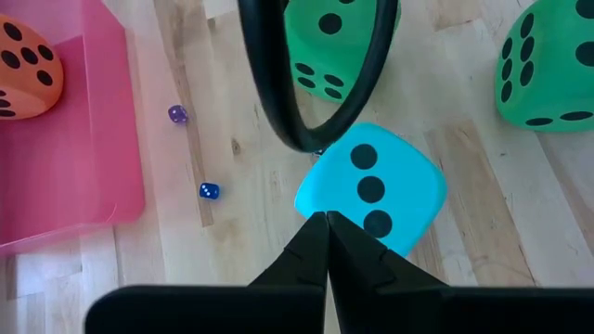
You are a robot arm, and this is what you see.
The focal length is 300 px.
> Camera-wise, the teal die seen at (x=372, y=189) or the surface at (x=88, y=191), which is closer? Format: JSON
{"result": "teal die seen at (x=372, y=189)"}
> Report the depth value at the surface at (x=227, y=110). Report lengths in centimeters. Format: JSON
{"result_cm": 30.3}
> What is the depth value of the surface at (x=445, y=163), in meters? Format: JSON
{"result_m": 0.258}
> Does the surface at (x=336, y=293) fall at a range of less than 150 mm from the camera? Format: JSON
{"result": true}
